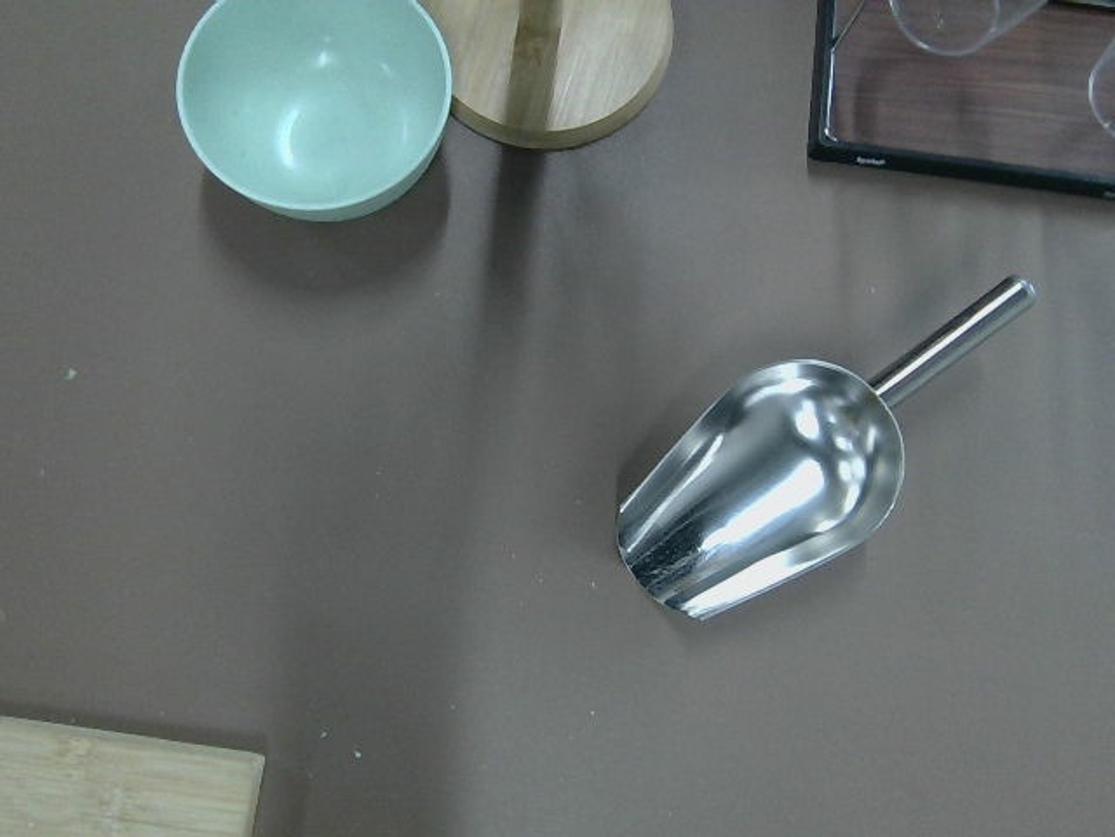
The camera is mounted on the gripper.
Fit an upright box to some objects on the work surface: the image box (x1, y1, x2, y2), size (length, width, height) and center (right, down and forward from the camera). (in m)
- metal scoop: [617, 277, 1035, 619], [0.234, 0.095, 0.051], [0.137, 0.011, 0.409] m

